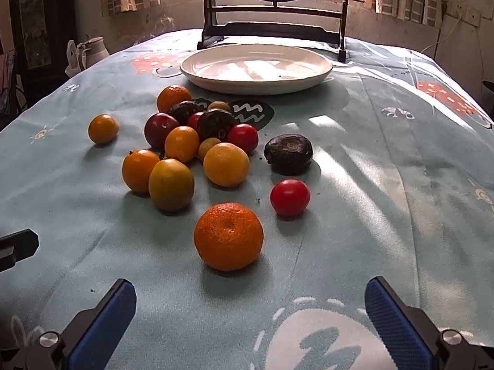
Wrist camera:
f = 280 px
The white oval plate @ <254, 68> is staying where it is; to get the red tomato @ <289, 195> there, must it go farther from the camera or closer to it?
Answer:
Farther.
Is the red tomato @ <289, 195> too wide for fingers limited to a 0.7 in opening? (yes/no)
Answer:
Yes.
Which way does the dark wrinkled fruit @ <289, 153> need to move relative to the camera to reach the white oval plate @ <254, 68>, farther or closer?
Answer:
Farther.
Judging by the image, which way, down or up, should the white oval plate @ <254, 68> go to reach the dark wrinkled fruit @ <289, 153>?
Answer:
Down.
